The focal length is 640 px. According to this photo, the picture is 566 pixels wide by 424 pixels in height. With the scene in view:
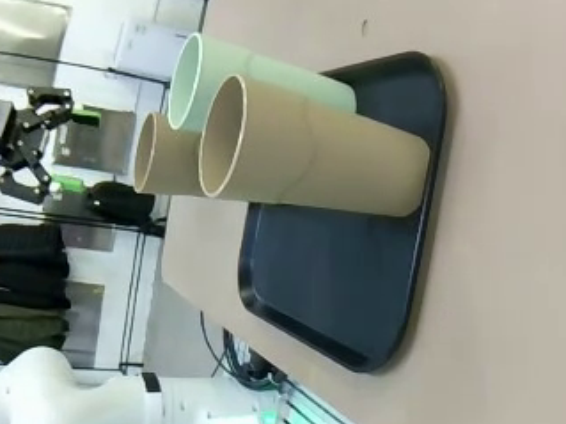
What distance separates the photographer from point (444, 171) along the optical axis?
0.47 meters

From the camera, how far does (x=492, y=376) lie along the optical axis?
386 mm

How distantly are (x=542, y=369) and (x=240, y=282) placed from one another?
450 mm

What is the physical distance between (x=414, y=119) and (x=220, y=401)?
2.048ft

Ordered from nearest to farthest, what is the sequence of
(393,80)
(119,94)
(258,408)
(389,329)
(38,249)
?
(389,329), (393,80), (258,408), (38,249), (119,94)

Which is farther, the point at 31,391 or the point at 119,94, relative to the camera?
the point at 119,94

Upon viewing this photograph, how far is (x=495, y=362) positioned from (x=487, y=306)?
3.9 centimetres

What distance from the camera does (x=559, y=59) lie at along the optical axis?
377 millimetres

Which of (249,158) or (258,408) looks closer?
(249,158)

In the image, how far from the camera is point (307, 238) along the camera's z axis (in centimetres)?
64.6

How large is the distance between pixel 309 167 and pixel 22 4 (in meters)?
4.12

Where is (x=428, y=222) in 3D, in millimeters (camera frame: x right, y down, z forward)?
(108, 7, 473)

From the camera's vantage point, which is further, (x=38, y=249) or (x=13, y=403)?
(x=38, y=249)

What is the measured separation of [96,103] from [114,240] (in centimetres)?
93.0

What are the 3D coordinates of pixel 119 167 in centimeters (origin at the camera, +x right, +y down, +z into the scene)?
(-109.0, -31.2, 422.5)

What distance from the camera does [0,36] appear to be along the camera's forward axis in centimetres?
386.0

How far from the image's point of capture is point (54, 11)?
3981 millimetres

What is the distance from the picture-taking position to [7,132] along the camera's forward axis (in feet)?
2.37

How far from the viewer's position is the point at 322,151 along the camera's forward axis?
43.0 centimetres

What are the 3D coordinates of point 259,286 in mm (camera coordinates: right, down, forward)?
(-26, 84, 730)

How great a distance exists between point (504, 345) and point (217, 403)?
666 mm

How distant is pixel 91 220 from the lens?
3996 mm

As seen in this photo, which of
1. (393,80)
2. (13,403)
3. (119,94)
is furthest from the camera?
(119,94)
